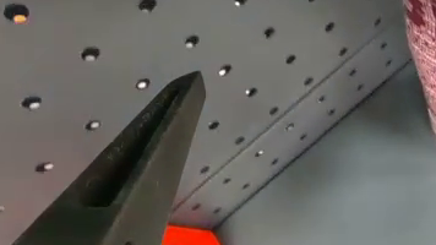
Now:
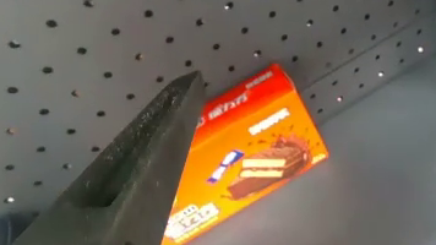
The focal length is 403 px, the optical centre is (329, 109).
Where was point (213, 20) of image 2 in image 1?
out of view
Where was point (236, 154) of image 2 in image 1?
out of view
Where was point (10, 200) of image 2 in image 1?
out of view
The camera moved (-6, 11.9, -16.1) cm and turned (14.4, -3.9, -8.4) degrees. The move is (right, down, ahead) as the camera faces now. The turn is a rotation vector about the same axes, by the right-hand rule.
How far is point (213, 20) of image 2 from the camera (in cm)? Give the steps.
Match in image 1: out of view, so can't triangulate
Depth ≈ 29.3 cm
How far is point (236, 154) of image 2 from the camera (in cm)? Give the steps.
Match in image 1: out of view, so can't triangulate
Depth ≈ 32.9 cm
